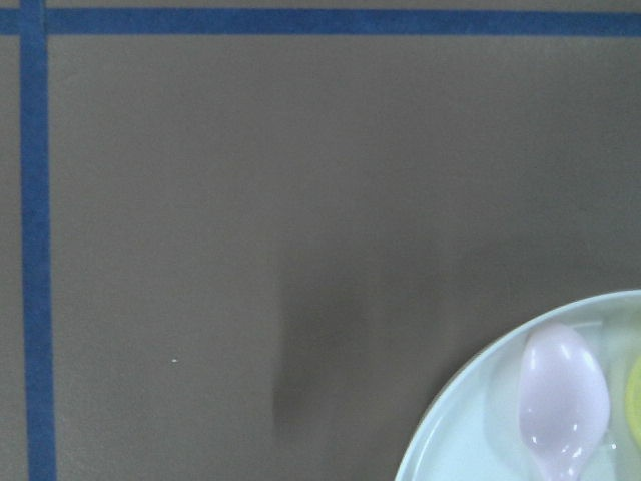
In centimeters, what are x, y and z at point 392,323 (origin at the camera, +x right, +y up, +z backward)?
(2.7, -3.0, -17.5)

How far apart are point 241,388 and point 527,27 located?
0.569ft

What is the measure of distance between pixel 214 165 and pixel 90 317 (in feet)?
0.234

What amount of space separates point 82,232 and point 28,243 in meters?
0.020

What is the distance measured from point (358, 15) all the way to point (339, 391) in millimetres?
140

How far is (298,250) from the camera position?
171 mm

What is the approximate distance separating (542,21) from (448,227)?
0.088 metres

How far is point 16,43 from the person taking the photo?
0.545 feet

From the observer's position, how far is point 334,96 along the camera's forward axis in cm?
17.1

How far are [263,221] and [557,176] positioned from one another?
11.2 centimetres

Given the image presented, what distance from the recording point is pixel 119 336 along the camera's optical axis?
170mm

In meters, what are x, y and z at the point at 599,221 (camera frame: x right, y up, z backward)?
(0.108, 0.008, -0.180)

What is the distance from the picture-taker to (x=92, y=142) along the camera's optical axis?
0.545 feet

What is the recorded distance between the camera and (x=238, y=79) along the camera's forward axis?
16.9 cm

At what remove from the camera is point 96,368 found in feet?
0.559

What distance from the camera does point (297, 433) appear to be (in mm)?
174

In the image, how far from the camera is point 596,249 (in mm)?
181

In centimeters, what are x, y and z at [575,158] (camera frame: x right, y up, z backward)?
(9.7, 3.2, -17.7)
